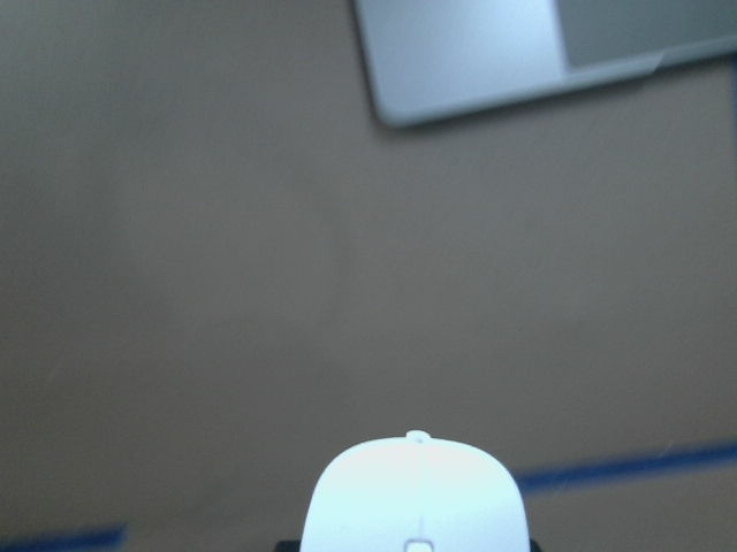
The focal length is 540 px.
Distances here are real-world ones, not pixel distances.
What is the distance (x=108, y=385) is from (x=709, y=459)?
0.914 feet

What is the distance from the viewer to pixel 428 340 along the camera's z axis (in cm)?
24.7

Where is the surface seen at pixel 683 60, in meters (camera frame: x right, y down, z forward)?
(0.148, -0.103, 0.251)

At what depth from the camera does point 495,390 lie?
246 millimetres

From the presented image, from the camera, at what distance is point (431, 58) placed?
24.9 cm

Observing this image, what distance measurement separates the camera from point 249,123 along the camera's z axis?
0.249 meters

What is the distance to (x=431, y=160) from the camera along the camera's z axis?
24.8 centimetres

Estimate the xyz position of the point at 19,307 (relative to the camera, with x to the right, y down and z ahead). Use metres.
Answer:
(-0.161, 0.013, 0.245)

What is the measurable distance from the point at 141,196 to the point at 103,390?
0.298ft

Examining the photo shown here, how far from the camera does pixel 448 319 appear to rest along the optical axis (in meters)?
0.248

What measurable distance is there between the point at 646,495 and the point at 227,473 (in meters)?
0.192

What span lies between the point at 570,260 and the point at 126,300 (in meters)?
0.206

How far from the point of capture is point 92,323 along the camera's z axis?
0.805 feet

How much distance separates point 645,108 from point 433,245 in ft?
0.389

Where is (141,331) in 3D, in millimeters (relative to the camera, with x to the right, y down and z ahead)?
(-104, 24, 245)

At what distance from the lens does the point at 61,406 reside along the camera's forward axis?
24.4cm

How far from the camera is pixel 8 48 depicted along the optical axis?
0.249 m

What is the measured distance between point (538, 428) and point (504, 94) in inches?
6.11
